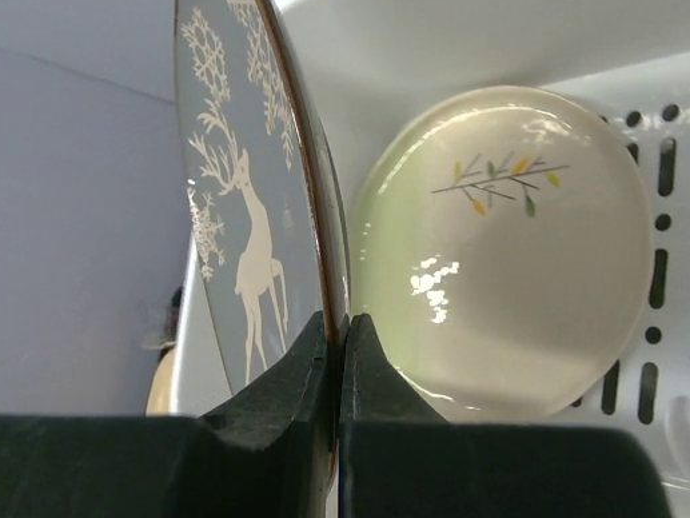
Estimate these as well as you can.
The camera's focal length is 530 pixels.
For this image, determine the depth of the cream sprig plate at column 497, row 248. 314 millimeters
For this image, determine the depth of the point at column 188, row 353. 329 millimeters
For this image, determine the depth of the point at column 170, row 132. 770 millimeters
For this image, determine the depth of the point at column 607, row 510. 30 millimeters
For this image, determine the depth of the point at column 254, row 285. 230 millimeters
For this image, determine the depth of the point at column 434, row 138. 361 millimeters
